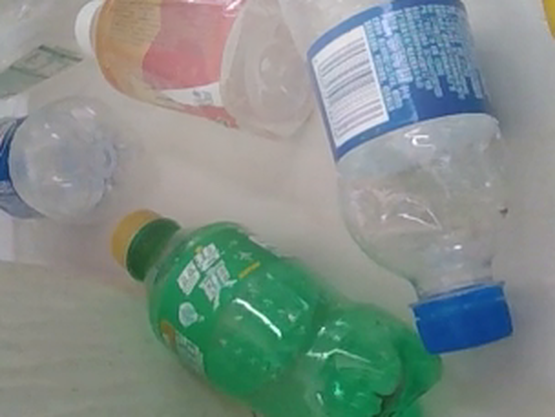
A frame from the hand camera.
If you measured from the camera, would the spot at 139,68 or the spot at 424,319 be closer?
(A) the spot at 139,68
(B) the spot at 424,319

(B) the spot at 424,319

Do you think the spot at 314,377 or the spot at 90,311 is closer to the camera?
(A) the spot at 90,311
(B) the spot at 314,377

(B) the spot at 314,377

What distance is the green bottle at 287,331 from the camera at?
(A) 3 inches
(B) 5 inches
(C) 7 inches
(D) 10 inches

(D) 10 inches

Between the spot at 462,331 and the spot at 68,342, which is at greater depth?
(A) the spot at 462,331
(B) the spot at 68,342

(B) the spot at 68,342

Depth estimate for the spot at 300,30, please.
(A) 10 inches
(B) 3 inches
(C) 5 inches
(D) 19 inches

(A) 10 inches

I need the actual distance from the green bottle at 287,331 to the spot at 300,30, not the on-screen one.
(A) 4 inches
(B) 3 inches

(A) 4 inches

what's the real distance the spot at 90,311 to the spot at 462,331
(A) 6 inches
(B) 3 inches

(A) 6 inches

